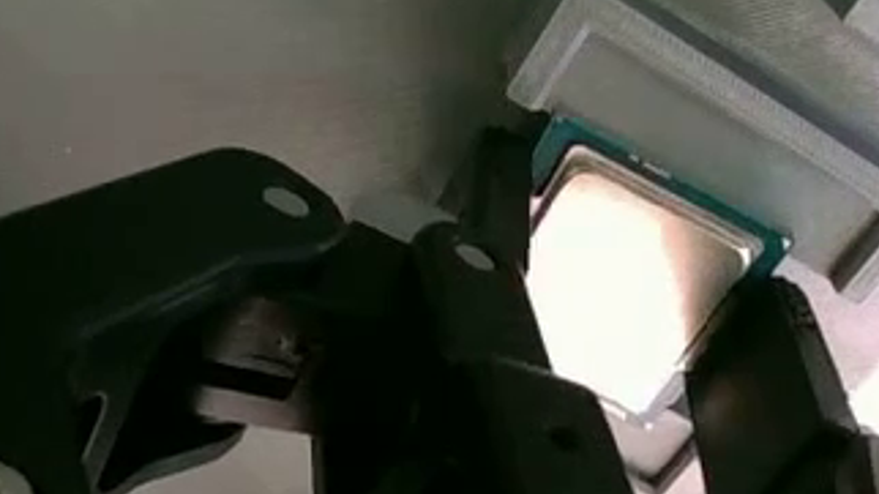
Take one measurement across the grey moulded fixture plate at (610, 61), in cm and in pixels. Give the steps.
True size: about 1.7 cm
Edges: (693, 185), (761, 69)
Size in pixels = sqrt((761 - 693)^2 + (185 - 69)^2) = 134 px
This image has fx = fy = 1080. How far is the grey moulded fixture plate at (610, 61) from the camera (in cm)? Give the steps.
Distance = focal length * true size / size in pixels = 1080 * 1.7 / 134 = 13.7 cm
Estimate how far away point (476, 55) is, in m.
0.146
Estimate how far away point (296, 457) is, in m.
0.182
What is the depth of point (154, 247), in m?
0.095
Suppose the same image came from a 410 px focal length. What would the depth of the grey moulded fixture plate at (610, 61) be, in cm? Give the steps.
Distance = focal length * true size / size in pixels = 410 * 1.7 / 134 = 5.2 cm
